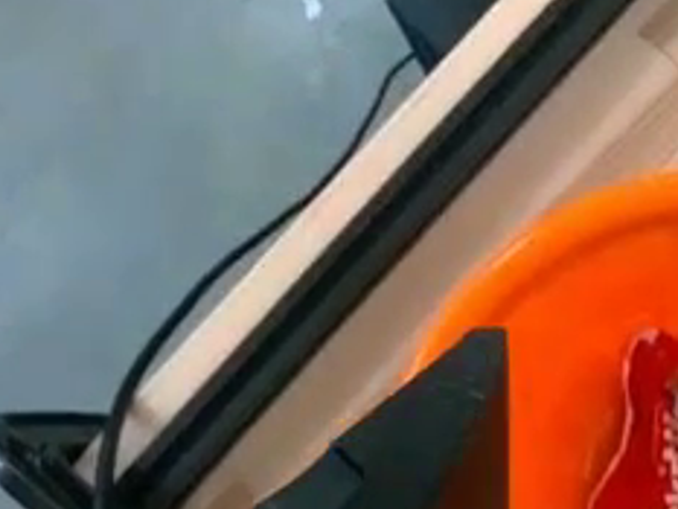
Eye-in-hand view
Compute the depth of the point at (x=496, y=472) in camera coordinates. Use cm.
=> approximately 8.9 centimetres
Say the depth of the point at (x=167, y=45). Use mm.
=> approximately 1383 millimetres
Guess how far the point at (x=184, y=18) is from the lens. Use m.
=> approximately 1.382 metres
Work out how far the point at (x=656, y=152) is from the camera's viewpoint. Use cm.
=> approximately 34.5 centimetres
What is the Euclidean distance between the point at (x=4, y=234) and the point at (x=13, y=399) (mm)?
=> approximately 226 millimetres
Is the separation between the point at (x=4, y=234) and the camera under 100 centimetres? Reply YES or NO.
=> NO
